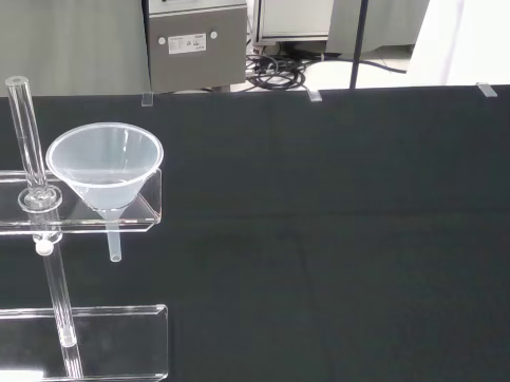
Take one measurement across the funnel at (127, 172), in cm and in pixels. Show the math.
Real size ≈ 7.3 cm
Endpoints: (84, 202), (163, 148)
Size in the image = √((163 - 84)² + (202 - 148)²) = 96 px
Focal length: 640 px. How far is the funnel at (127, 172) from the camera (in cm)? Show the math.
Depth = focal length · real size / size in the image = 640 · 7.3 / 96 = 48.7 cm
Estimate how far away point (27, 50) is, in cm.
170.1
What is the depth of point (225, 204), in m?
0.827
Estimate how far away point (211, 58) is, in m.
2.051
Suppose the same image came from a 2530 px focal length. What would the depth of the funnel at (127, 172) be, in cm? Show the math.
Depth = focal length · real size / size in the image = 2530 · 7.3 / 96 = 192.4 cm
